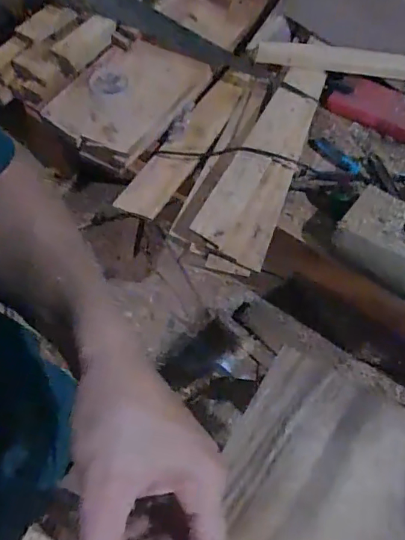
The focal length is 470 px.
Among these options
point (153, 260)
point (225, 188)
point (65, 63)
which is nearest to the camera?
point (225, 188)

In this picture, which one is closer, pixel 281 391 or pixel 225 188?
pixel 281 391

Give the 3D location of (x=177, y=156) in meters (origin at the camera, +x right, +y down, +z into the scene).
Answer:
(-0.060, -0.278, 1.157)

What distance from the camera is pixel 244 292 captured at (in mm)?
1491

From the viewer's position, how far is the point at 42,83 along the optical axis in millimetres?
1219

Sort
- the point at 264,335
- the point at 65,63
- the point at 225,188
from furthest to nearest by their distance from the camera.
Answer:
the point at 264,335 → the point at 65,63 → the point at 225,188

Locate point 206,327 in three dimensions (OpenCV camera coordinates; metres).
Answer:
(0.013, 0.179, 1.476)

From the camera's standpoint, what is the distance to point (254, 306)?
145.6 centimetres

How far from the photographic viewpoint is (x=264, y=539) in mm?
431

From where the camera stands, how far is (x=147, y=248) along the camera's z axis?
1.565 meters

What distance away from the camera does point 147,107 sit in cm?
122.1

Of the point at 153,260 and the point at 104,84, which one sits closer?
the point at 104,84

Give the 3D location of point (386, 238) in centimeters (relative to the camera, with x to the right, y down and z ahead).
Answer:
(38.4, -6.7, 95.6)

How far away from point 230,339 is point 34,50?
93.5cm

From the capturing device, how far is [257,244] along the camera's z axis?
3.320 ft

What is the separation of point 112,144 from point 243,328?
66.0 cm

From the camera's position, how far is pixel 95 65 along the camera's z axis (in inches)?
49.06

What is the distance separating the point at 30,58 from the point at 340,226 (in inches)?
34.14

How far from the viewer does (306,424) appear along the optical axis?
484mm

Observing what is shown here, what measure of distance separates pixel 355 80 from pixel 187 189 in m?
0.548

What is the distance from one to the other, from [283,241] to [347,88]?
489 millimetres

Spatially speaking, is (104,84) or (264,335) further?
(264,335)

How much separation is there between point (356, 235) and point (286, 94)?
16.01 inches
